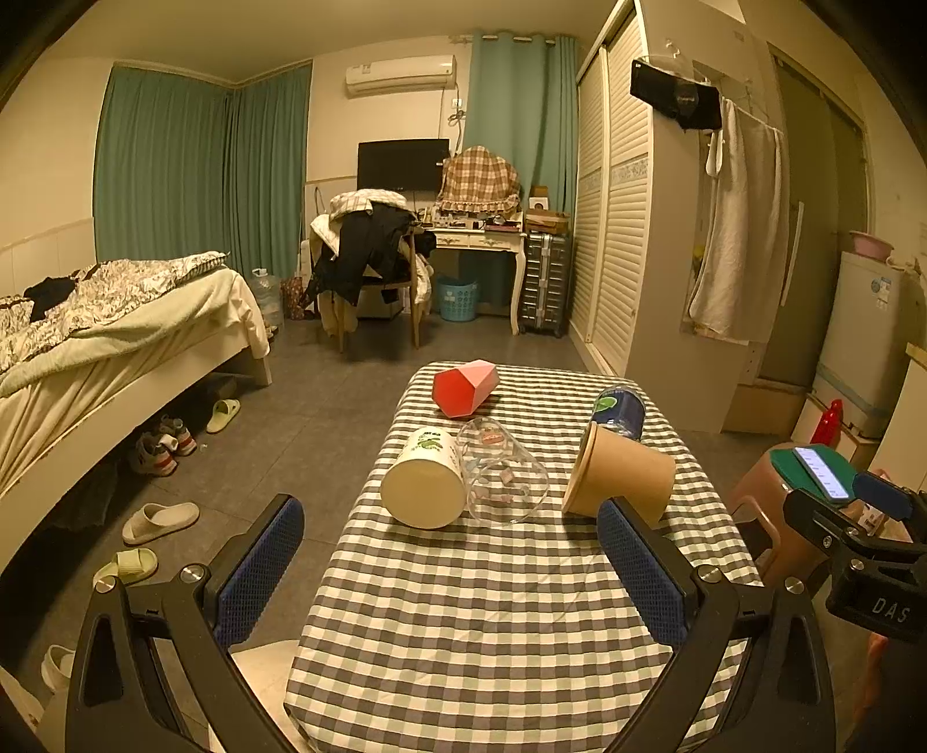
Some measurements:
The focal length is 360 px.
With a depth crop keeping only points farther than some threshold, which of the red cup at [467, 387] or the white cup at [426, 478] could be kept while the other is removed? Return JSON. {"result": "the red cup"}
If the blue cup at [620, 408]'s image x-coordinate (increasing rightward) were mistakenly reported using the red cup at [467, 387]'s, would the value be too large or too small? Return JSON. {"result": "too small"}
In image coordinates where x increases rightward, what sign, positive or negative, does the horizontal displacement from the red cup at [467, 387] to the blue cup at [620, 408] have? Return JSON. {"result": "positive"}
Moving straight at a fixed speed, which of the white cup at [426, 478] or the red cup at [467, 387] would take the camera fewer seconds to touch? Return JSON. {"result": "the white cup"}
